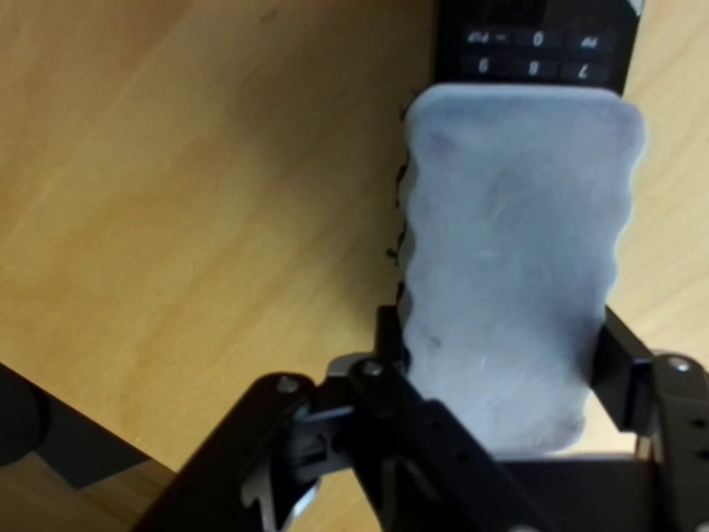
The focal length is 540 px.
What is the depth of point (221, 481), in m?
0.089
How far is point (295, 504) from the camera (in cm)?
11.4
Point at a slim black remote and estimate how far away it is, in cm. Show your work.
Location: (538, 50)
Edge pixels: (433, 35), (633, 47)
Span in pixels = sqrt((633 - 433)^2 + (47 - 35)^2) = 200 px
Physical span ≈ 5.1 cm
Distance from the camera = focal length * physical span / span in pixels = 540 * 5.1 / 200 = 13.8 cm
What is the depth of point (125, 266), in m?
0.200
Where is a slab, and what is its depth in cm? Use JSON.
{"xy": [513, 259], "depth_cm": 13.9}
